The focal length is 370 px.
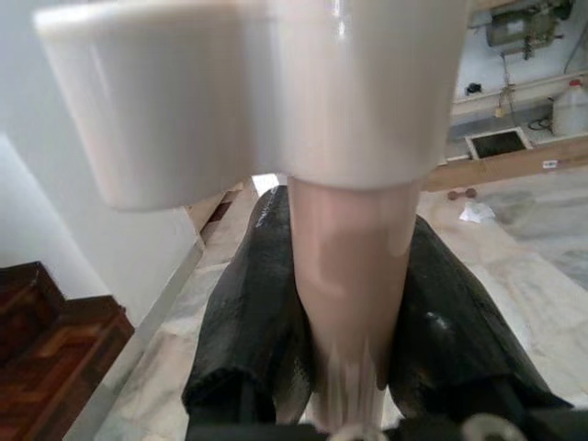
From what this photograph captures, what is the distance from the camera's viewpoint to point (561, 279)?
946mm

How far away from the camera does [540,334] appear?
84.0cm

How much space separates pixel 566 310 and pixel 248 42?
1.070 metres

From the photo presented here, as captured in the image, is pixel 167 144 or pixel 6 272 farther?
pixel 6 272

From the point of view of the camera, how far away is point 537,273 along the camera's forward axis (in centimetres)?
98.4

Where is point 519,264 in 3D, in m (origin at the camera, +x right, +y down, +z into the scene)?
(0.629, 0.136, 1.030)

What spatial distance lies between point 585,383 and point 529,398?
903mm

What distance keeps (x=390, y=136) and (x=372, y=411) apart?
50mm

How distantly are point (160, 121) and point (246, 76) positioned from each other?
1.7cm

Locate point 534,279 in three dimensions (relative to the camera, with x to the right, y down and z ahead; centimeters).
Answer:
(63.2, 17.0, 97.0)

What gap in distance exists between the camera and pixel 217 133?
0.068 metres

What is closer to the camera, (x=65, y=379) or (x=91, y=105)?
(x=91, y=105)

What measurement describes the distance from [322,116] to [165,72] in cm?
2.7

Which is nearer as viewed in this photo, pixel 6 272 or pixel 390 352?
pixel 390 352

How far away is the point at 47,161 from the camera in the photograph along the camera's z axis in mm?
964

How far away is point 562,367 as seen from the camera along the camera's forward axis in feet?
2.533

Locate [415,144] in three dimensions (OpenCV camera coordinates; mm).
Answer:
(22, -13, 67)

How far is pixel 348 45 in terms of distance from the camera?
0.189 ft

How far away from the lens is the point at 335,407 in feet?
0.225

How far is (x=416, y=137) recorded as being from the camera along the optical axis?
2.63 inches
